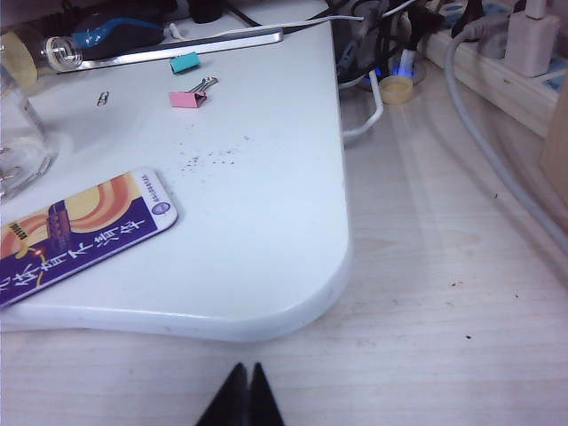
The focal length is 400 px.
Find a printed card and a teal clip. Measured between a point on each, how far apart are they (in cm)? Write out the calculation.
Printed card: pixel (75, 231), depth ≈ 22.6 cm
Teal clip: pixel (184, 61), depth ≈ 37.4 cm
Gap across the image ≈ 15.1 cm
Depth gap = 37.4 − 22.6 = 14.8 cm
Straight-line distance = √(gap across the image² + depth gap²) = √(15.1² + 14.8²) = 21.1 cm
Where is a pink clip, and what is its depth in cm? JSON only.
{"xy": [187, 97], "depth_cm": 32.1}
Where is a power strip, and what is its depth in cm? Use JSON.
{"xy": [497, 63], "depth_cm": 34.2}
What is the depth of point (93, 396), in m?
0.220
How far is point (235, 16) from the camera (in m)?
0.484
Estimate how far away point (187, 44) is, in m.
0.415
